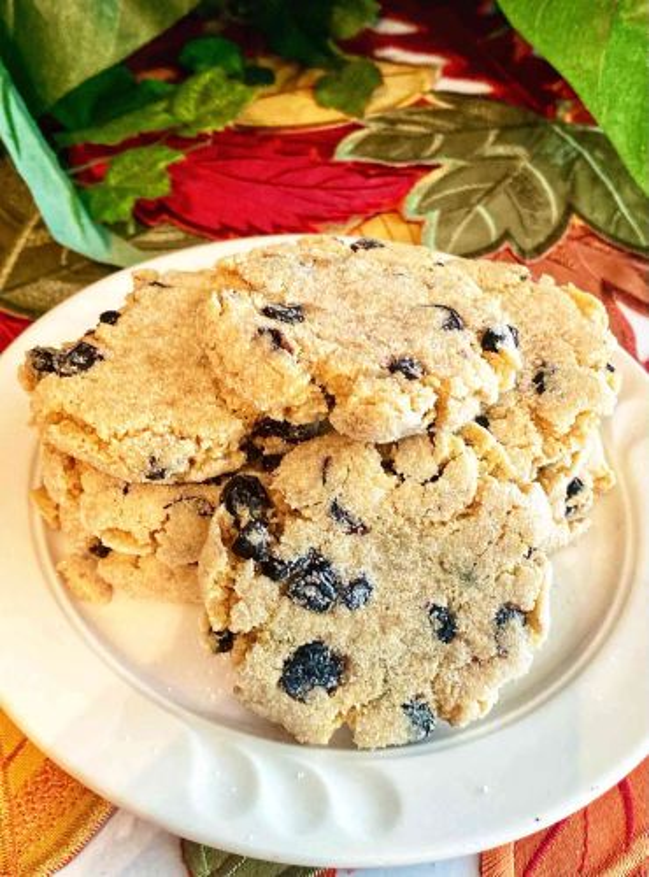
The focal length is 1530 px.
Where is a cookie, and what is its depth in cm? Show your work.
Location: (376, 586)
Opposite edges: (207, 604), (548, 569)
Apparent size = sqrt((548 - 207)**2 + (604 - 569)**2) = 343 px
True size ~ 7.9 cm
Distance from the camera = focal length * true size / apparent size = 1530 * 7.9 / 343 = 35.2 cm
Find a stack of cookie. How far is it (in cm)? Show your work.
Location: (334, 469)
Opposite edges: (39, 427), (591, 500)
Apparent size = sqrt((591 - 39)**2 + (500 - 427)**2) = 557 px
True size ~ 13.1 cm
Distance from the camera = focal length * true size / apparent size = 1530 * 13.1 / 557 = 36.0 cm
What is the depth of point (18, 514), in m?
0.396
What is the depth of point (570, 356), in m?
0.387
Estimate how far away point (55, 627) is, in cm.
37.2
